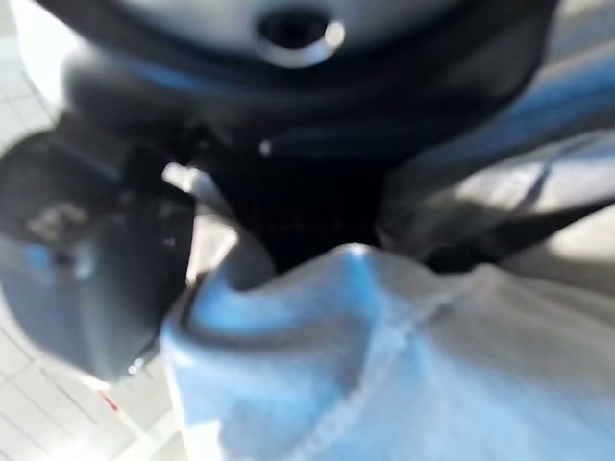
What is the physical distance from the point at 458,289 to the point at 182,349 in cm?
5.7

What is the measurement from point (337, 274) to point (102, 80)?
0.198 feet

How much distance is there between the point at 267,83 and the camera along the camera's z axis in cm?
6.0

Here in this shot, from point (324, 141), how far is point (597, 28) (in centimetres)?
6.5

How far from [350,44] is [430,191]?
50mm

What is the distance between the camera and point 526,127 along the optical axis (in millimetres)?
76

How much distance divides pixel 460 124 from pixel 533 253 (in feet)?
0.13

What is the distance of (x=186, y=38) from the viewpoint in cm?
5.3

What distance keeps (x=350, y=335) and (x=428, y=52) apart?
6.3 centimetres

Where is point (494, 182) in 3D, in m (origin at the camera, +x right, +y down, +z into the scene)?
(0.051, -0.016, 0.078)

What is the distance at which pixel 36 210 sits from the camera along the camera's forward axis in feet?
0.16

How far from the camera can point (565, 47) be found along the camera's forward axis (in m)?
0.06

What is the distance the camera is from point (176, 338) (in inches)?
2.45

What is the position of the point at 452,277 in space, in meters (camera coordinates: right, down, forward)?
(0.031, 0.008, 0.062)

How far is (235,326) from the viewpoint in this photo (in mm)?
60

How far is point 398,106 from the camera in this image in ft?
0.23

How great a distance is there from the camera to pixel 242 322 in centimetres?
6.0

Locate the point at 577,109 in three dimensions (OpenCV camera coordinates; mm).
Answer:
(65, -32, 68)

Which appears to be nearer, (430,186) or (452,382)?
(452,382)

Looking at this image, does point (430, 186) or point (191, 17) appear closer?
point (191, 17)
